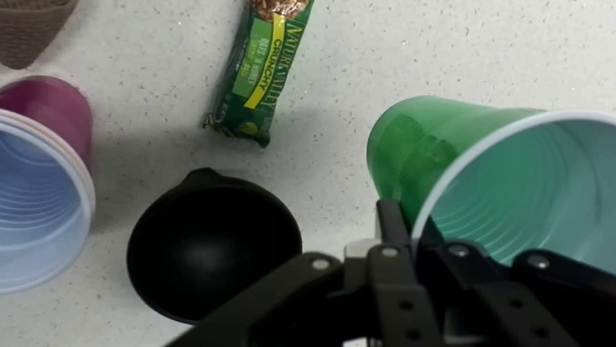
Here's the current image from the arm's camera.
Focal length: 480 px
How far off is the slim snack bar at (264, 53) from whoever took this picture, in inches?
Maybe 13 inches.
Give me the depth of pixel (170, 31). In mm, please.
About 331 millimeters from the camera.
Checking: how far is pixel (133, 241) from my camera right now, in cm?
Somewhere near 32 centimeters.
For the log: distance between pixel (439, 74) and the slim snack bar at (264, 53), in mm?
149 millimeters
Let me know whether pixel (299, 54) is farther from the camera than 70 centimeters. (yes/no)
No
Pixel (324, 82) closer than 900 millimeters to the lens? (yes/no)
Yes
